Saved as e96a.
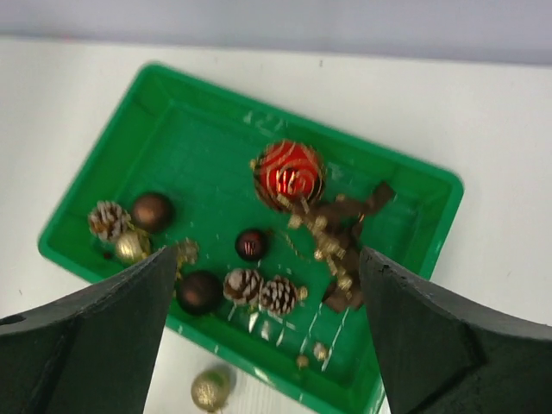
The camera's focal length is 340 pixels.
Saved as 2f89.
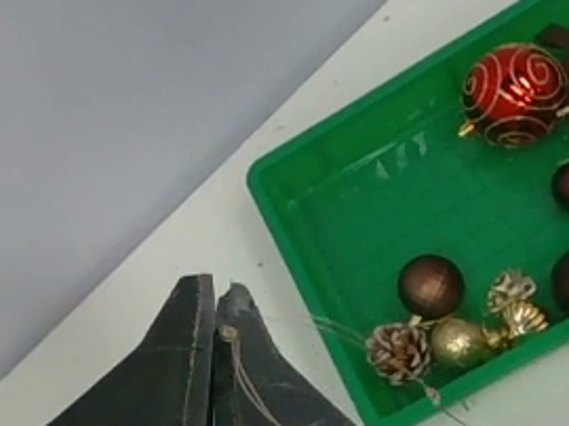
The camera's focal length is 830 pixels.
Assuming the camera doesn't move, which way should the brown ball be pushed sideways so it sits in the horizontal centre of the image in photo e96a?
right
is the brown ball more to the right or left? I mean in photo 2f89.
right
